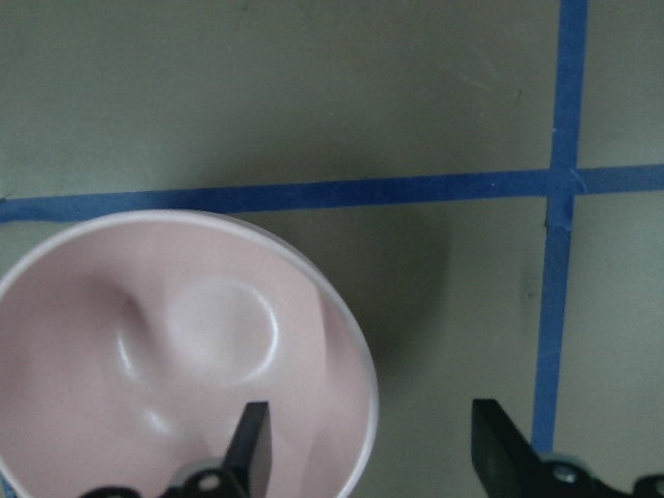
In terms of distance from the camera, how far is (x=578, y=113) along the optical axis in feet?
0.57

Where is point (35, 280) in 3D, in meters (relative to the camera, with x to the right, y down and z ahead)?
(-0.088, 0.009, 0.141)

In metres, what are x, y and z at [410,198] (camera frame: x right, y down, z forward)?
(0.029, -0.020, 0.182)

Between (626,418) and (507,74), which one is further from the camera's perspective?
(626,418)

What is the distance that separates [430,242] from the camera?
0.611 ft

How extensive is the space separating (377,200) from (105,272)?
0.10 metres

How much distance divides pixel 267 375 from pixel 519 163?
0.13 m

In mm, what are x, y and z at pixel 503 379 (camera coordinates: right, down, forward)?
(72, 54, 203)

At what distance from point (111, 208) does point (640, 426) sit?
0.24 meters

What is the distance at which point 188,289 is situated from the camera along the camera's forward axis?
0.615 ft

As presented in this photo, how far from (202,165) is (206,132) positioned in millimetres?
12

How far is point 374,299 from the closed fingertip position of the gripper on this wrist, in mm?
50

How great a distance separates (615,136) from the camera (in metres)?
0.18

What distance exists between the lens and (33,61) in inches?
6.56

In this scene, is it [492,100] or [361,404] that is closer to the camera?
[361,404]

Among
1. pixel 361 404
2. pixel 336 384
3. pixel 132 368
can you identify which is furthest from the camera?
pixel 132 368

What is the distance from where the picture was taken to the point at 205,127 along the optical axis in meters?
0.17

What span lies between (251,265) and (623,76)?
0.15 m

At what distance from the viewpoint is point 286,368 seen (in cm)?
19.0

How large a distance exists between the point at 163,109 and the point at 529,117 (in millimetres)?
132

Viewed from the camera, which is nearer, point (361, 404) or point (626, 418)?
point (361, 404)

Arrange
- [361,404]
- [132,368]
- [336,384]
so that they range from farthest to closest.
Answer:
[132,368] → [336,384] → [361,404]

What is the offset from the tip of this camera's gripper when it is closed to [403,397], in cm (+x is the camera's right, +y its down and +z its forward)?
(1.7, 0.5, 4.4)

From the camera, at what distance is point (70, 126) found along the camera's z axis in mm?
173

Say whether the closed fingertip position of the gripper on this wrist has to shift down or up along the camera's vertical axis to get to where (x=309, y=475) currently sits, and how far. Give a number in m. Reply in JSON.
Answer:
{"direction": "down", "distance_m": 0.021}

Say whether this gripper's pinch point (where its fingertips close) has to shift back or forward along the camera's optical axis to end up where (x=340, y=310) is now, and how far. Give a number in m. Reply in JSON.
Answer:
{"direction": "back", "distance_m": 0.026}

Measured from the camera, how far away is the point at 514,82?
171mm
